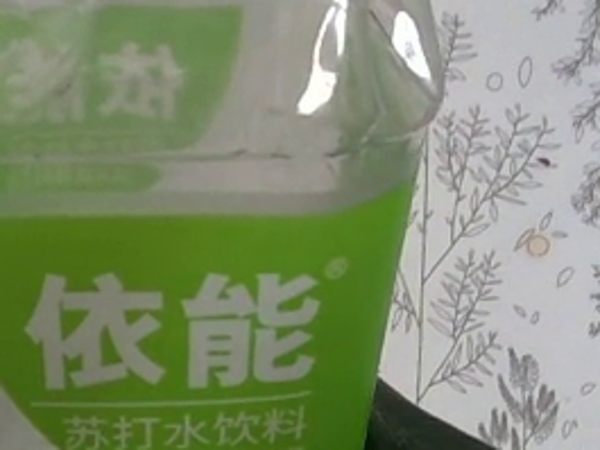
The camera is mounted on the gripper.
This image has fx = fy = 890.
- viewer distance to the surface at 195,288 (inches): 3
- which nearer the green-label bottle at 141,331 or the surface at 494,403: green-label bottle at 141,331
- the surface at 494,403 to the green-label bottle at 141,331 straight line (inches): 11
- the surface at 270,172 distance from lens (inches): 3
- the surface at 243,53 observed depth (inches): 3
